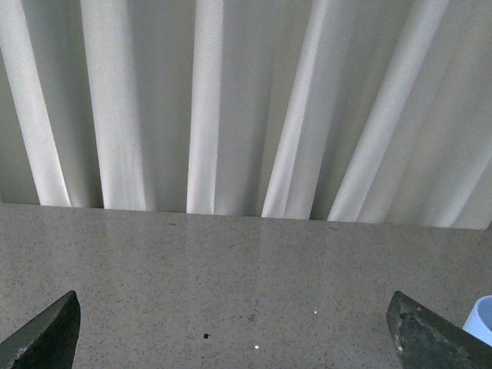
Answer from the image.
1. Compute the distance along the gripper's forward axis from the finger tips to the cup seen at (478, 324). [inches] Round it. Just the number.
6
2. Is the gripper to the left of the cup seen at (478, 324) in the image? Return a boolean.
true
